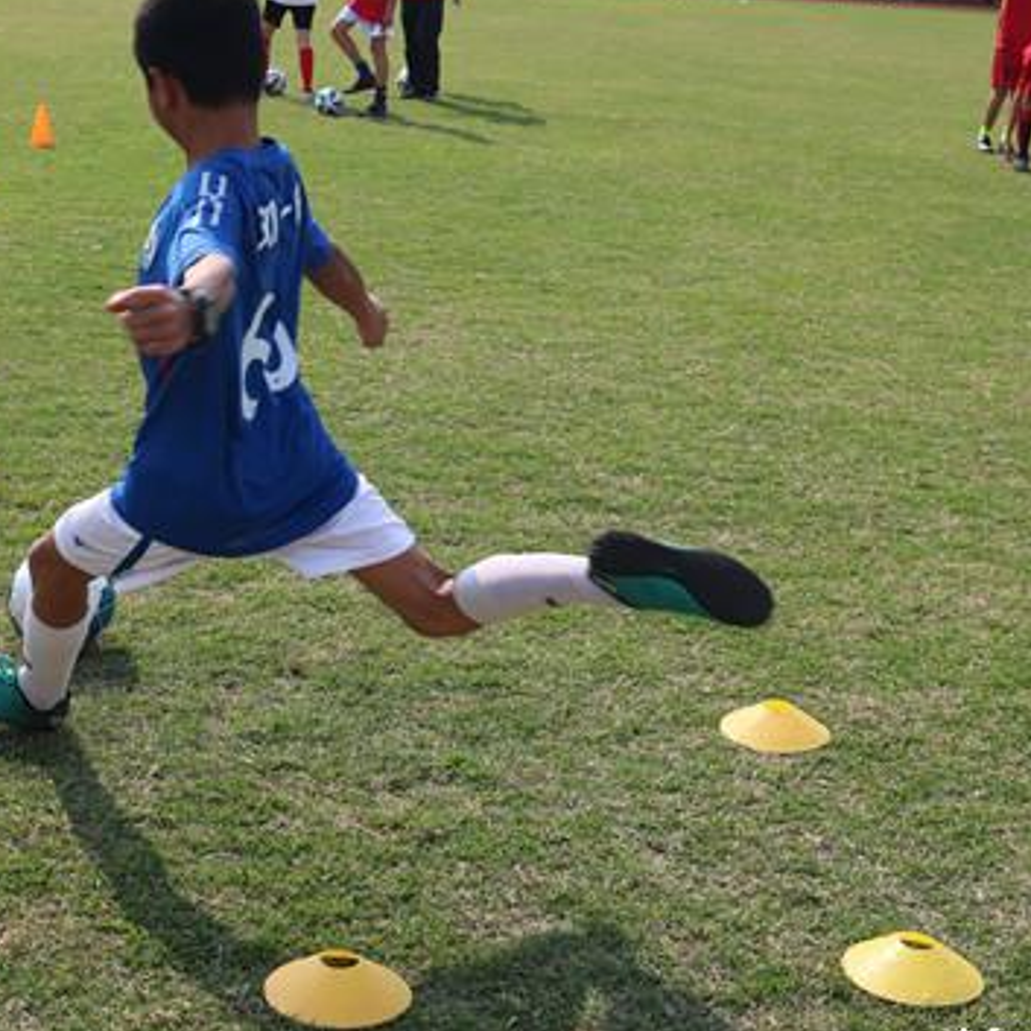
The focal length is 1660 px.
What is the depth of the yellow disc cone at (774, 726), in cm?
443.8
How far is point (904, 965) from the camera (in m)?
3.419
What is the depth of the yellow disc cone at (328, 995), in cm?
328.1
